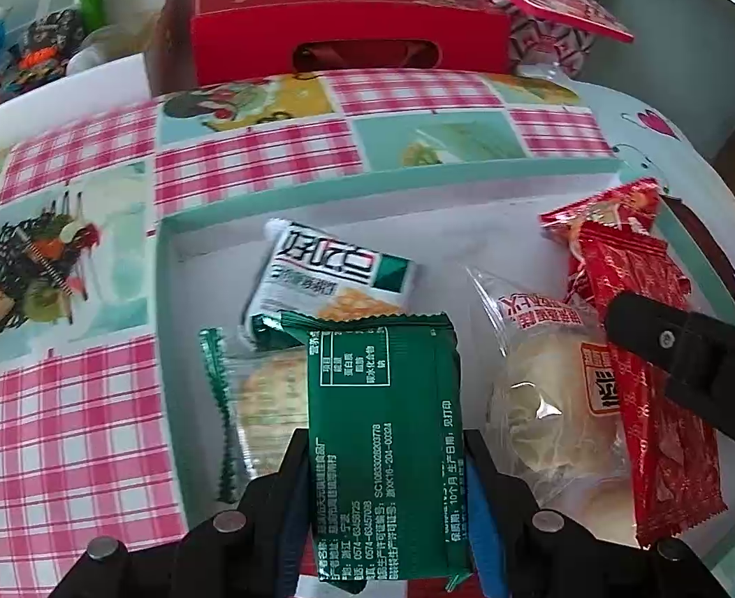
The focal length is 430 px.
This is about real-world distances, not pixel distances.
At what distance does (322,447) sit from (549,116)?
309 mm

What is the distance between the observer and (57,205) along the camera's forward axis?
0.21 metres

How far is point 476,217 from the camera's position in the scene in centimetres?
23.4

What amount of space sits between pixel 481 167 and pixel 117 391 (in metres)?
0.21

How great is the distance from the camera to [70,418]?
15.2 centimetres

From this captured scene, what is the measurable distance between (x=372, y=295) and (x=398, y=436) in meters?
0.07

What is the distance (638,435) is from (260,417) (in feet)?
0.41

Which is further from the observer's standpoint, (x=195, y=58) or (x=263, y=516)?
(x=195, y=58)

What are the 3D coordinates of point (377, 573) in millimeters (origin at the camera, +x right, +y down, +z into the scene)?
(2, 65, 87)

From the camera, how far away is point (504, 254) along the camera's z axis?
22.1cm

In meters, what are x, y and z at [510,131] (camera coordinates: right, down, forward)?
(0.101, -0.122, 0.280)

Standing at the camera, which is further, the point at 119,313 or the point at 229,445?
the point at 119,313

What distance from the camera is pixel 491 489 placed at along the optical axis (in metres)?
0.08

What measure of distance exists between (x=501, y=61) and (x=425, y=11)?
0.356 ft

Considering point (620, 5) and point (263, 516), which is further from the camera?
point (620, 5)

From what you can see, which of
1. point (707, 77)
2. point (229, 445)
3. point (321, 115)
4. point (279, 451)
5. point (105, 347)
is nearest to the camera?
point (279, 451)

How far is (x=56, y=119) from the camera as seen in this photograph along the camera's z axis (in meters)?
0.26

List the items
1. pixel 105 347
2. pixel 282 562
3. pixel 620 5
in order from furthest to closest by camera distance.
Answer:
pixel 620 5, pixel 105 347, pixel 282 562

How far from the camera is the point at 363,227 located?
8.71 inches

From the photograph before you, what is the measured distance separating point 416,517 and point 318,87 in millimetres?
278

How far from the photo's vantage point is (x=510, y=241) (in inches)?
8.93

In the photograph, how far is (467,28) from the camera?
0.38 m

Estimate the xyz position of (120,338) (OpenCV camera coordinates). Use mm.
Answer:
(-116, 16, 178)
